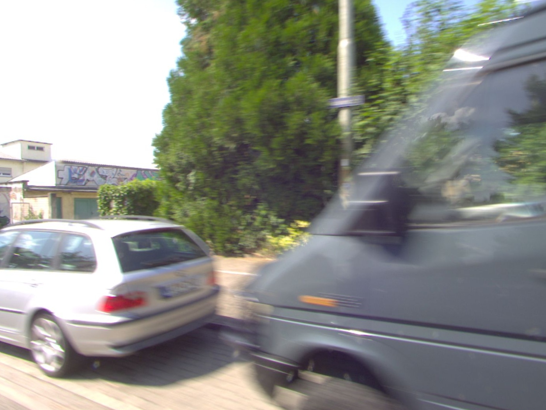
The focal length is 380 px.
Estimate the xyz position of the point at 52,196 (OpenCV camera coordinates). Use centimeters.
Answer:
(-1211, -44, 2179)

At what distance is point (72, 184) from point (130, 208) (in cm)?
1572

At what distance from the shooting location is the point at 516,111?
108 inches

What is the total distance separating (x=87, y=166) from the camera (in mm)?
31775

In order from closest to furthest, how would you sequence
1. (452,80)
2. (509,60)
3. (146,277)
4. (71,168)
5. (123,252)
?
(509,60), (452,80), (146,277), (123,252), (71,168)

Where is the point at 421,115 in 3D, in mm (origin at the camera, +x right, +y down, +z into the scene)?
(654, -376, 1667)

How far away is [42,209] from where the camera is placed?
73.4 ft

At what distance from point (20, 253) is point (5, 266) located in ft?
0.61

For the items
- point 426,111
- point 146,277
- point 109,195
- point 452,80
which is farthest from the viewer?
point 109,195

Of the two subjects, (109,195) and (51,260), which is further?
(109,195)

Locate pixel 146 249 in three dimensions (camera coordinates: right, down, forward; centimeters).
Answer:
(-147, 50, 452)

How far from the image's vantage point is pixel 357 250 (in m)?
1.72

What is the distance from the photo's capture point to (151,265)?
367cm

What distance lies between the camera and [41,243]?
4474 mm

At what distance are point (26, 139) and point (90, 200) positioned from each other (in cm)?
3002

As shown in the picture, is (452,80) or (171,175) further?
(171,175)

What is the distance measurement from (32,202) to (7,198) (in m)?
1.30

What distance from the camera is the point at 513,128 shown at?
111 inches

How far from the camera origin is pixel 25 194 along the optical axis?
927 inches

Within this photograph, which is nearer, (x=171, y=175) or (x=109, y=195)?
(x=171, y=175)

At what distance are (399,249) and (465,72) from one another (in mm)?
738

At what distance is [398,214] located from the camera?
1.52 metres

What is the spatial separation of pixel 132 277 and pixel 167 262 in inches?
15.5
